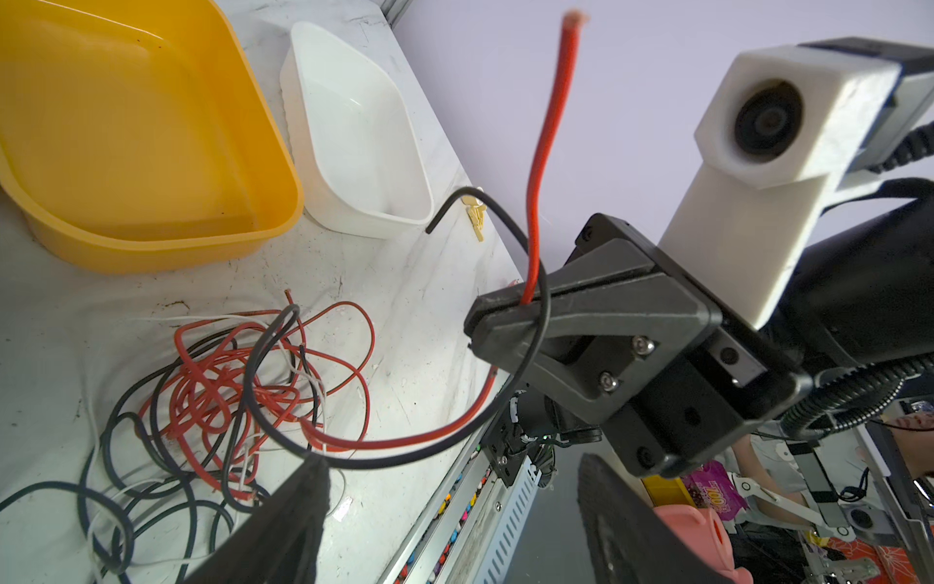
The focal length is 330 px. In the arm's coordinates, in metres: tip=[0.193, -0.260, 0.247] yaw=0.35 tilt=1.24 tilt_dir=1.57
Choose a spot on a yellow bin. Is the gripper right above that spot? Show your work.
Yellow bin: at (147, 171)
Where the gripper would land: (219, 518)
Offset right in the image ≈ -0.135 m
Offset up in the image ≈ 0.215 m
Image right, in the arm's axes = (cos(yaw), sin(yaw)) = (cos(0.35), sin(0.35)) = (0.939, 0.343)
Image up, in the arm's axes = (-sin(yaw), cos(yaw)) = (-0.343, 0.939)
Move = offset right × image right + offset up × image up = -0.135 × (0.939, 0.343) + 0.215 × (-0.343, 0.939) = (-0.201, 0.156) m
New position = tip + move = (0.193, -0.260) + (-0.201, 0.156) = (-0.008, -0.104) m
Distance to move = √((-0.201)² + 0.156²) = 0.254 m
Lined up (within 0.02 m)? 0.254 ≥ 0.02, so no
